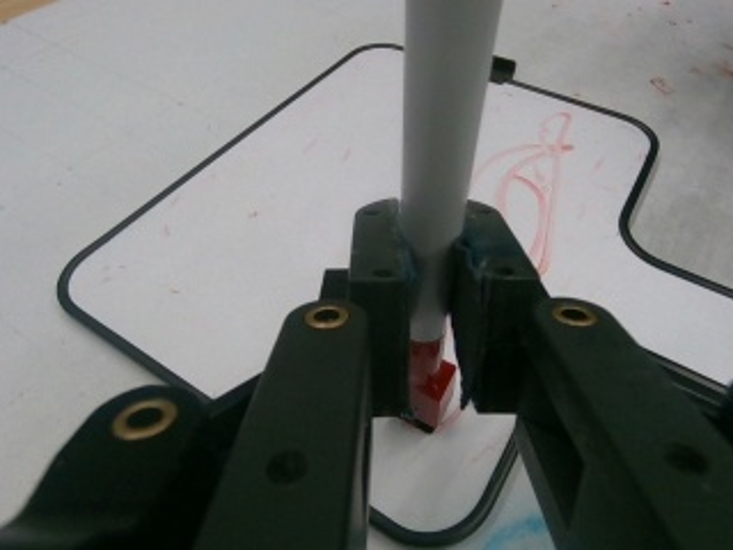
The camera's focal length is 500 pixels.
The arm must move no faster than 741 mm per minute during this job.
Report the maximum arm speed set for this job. The maximum arm speed is 741 mm per minute.
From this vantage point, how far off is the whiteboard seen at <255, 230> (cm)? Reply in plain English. Estimated at 18.7 cm.
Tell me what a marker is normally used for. It is normally used for writing or drawing.
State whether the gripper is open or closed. Closed around an object
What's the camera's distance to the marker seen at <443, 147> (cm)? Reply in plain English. About 8.0 cm.
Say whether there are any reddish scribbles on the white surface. Yes, there are reddish scribbles on the white surface.
